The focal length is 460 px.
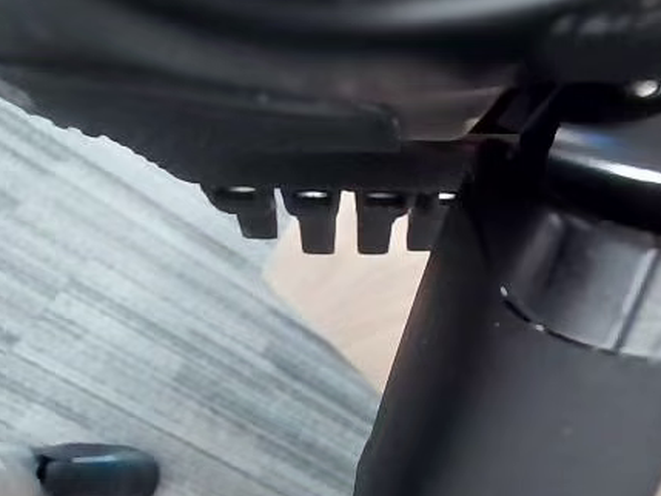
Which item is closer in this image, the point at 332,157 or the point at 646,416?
the point at 646,416

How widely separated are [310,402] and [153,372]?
0.658 feet

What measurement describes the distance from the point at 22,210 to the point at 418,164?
2.112 ft

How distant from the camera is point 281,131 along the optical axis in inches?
2.46

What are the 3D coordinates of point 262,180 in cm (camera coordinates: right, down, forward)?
(-1.3, -1.3, 9.5)

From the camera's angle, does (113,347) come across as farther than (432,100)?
Yes

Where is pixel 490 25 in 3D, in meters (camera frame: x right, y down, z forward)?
(0.014, -0.019, 0.042)

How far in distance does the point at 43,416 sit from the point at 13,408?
3.1 centimetres

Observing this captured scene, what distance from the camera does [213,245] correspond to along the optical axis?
652 millimetres

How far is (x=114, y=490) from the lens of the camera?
48.5cm

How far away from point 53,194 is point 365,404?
48.1 centimetres

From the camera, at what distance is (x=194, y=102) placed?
54 mm

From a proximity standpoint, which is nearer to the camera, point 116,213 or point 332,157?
point 332,157

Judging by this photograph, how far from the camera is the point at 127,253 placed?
0.614m

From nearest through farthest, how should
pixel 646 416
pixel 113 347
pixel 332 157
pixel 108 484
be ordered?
pixel 646 416, pixel 332 157, pixel 108 484, pixel 113 347

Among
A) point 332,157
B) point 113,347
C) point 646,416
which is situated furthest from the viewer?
point 113,347

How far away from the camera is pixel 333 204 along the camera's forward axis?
0.124 meters

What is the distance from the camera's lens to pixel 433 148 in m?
0.074

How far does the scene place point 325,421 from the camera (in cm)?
60.4

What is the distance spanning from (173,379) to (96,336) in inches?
3.98

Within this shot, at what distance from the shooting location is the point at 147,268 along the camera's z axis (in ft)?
2.015

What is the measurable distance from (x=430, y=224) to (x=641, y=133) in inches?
2.69

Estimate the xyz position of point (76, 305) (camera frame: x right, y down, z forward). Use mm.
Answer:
(-301, 71, 573)
